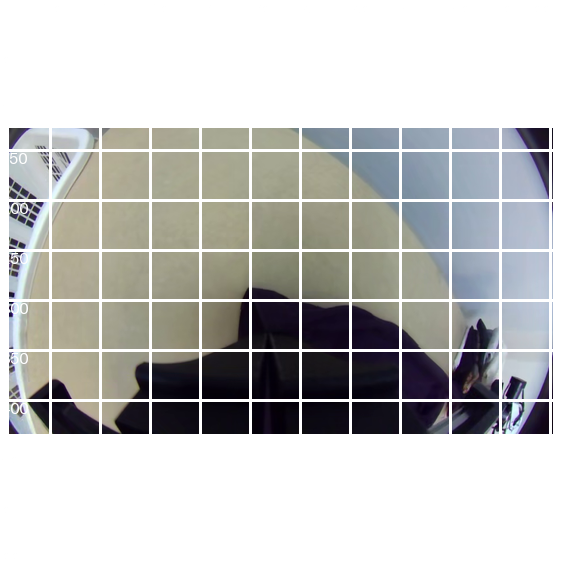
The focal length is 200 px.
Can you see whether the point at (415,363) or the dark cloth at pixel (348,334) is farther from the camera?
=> the point at (415,363)
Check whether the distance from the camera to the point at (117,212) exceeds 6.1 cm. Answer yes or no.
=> Yes.
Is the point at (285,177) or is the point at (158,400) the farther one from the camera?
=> The point at (285,177).
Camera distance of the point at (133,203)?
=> Depth: 14 cm.
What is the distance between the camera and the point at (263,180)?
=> 18 cm or so.
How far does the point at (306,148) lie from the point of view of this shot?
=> About 20 cm from the camera.
